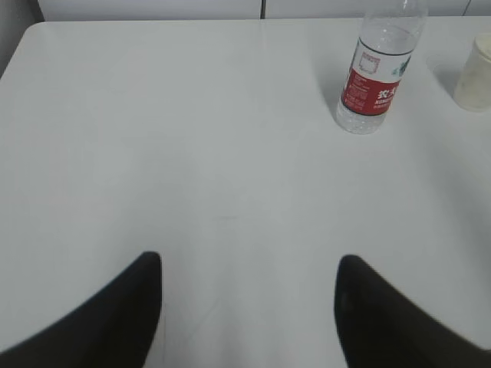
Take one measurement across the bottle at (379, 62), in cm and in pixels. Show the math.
Physical span ≈ 5.6 cm
Endpoints: (354, 54), (404, 71)
Span in pixels = √((404 - 354)² + (71 - 54)²) = 53 px
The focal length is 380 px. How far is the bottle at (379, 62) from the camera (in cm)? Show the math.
Depth = focal length × physical span / span in pixels = 380 × 5.6 / 53 = 40.2 cm
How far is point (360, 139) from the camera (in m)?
0.475
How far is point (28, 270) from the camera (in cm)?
34.6
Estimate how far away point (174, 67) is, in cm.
55.8
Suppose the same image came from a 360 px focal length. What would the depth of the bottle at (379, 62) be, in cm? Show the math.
Depth = focal length × physical span / span in pixels = 360 × 5.6 / 53 = 38.0 cm
